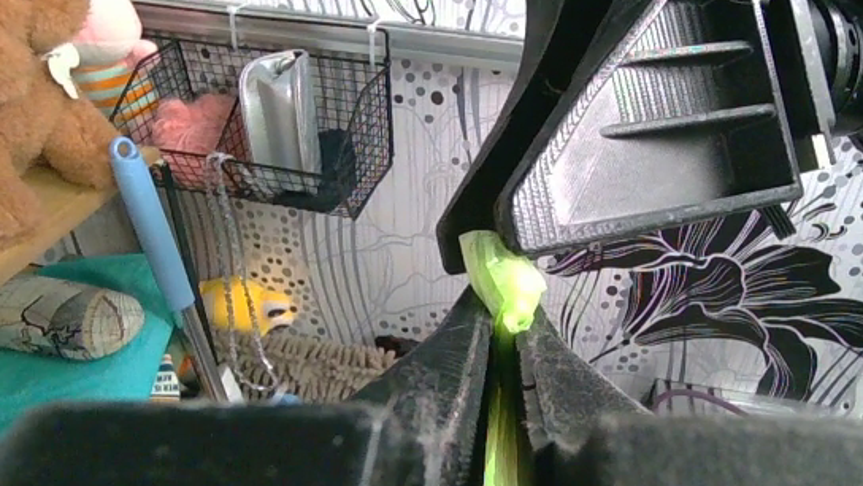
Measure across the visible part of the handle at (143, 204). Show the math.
Actual size ≈ 15.5 cm
Opposite edges: (119, 139), (182, 310)
Size in the image = √((182 - 119)² + (310 - 139)²) = 182 px
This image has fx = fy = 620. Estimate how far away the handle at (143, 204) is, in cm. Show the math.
Depth = focal length · actual size / size in the image = 620 · 15.5 / 182 = 52.8 cm
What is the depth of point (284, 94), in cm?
57.5
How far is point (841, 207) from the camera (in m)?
0.698
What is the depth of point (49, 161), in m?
0.489
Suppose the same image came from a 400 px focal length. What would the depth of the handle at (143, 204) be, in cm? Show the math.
Depth = focal length · actual size / size in the image = 400 · 15.5 / 182 = 34.1 cm
